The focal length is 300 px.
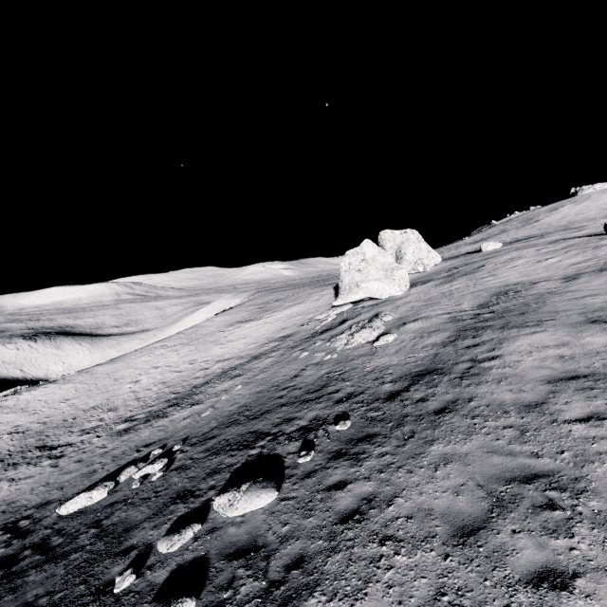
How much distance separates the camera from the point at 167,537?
304 inches

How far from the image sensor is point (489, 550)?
4.73 meters

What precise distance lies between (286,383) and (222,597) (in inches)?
453

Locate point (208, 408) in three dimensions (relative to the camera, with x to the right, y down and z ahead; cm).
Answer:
(-597, 656, 1900)

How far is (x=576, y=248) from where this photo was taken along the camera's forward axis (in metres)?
23.1

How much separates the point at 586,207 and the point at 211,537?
81.9 meters

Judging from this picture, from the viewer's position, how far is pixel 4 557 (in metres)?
10.4

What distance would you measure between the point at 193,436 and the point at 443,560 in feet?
42.7

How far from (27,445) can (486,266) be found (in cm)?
4125

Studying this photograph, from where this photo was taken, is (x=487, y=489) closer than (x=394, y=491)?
Yes

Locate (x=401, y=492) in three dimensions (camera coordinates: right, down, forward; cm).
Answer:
(207, 399, 640)

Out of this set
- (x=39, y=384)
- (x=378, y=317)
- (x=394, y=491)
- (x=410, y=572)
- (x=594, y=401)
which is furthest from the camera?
(x=39, y=384)

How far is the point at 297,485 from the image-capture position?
8.02 m

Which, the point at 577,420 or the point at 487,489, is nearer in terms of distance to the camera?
the point at 487,489

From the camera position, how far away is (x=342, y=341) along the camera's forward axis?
1944 centimetres

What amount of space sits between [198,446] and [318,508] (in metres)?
8.52

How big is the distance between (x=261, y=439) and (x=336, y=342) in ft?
30.7

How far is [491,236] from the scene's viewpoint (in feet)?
208

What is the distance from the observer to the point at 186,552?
281 inches

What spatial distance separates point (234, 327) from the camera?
42.8 m

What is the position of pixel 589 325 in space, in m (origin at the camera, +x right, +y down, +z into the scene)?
(10.12, 0.79, 10.74)

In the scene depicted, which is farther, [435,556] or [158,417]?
[158,417]

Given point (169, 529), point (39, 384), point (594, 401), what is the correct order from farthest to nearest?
point (39, 384) → point (169, 529) → point (594, 401)
